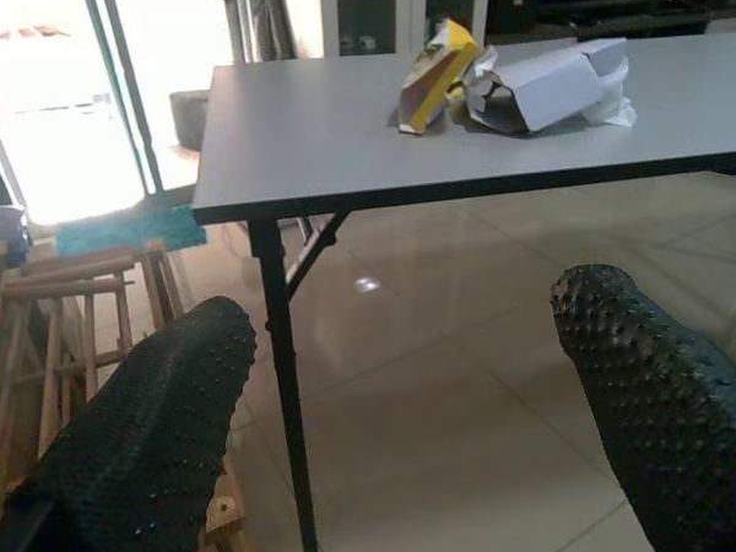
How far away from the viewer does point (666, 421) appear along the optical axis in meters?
0.066

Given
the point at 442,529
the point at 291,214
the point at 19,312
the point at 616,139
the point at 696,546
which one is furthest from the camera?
the point at 442,529

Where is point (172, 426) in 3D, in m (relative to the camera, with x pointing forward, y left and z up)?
(0.065, 0.026, -0.020)

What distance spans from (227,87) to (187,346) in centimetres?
78.9

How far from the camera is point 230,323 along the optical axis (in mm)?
89

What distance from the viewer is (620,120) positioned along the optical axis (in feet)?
1.910

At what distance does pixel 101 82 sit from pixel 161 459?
6.371 ft

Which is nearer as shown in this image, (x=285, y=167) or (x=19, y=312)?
(x=285, y=167)

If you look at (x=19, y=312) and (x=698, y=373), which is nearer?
(x=698, y=373)

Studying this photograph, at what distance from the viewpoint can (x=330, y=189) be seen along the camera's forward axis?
0.452m

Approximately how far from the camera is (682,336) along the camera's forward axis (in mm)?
72

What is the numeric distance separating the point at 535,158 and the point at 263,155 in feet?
0.917

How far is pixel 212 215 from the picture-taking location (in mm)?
426

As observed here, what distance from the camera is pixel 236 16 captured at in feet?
5.684

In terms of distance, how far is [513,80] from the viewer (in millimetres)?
544

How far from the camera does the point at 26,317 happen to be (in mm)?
690

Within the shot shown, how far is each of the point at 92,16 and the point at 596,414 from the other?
6.274 ft

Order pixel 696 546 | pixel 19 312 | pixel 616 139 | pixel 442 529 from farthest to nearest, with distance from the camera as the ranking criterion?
pixel 442 529 > pixel 19 312 > pixel 616 139 > pixel 696 546

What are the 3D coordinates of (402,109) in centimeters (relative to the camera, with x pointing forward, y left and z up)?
(56.2, -4.0, 18.6)

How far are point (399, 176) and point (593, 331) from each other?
1.313ft

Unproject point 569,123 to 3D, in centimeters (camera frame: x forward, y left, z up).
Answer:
(58.2, -23.6, 17.8)

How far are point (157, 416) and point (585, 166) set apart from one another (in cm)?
49.6

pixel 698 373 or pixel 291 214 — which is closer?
pixel 698 373
